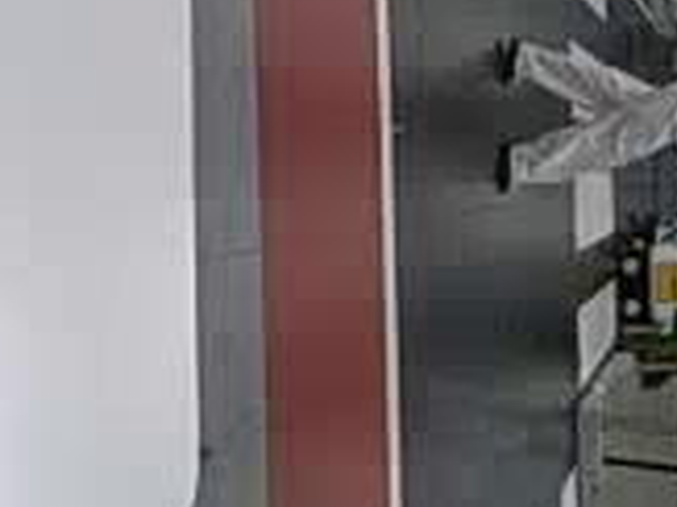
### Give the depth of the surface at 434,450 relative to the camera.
Looks like 11.5 ft.

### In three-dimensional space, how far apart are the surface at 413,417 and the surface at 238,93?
5.3 ft

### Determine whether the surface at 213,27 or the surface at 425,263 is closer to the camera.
Going with the surface at 213,27.

